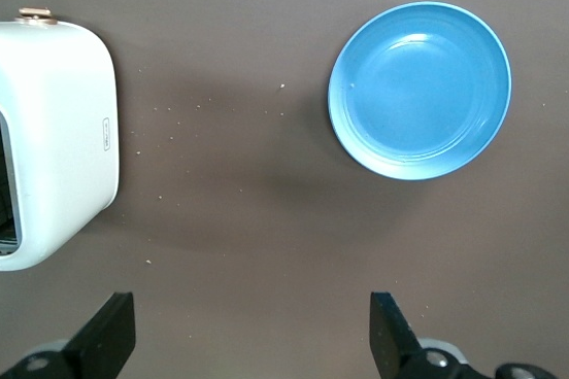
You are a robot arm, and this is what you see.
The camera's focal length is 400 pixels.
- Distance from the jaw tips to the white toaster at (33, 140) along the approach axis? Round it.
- 17 centimetres more.
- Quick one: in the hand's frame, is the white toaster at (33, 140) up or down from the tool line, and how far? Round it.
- It's 5 centimetres up.
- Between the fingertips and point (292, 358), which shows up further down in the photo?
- Point (292, 358) is further down in the photo.
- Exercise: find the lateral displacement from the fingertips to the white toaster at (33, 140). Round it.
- Maybe 20 centimetres left.
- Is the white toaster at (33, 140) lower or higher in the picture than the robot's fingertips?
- In the picture, the white toaster at (33, 140) appears higher than the robot's fingertips.
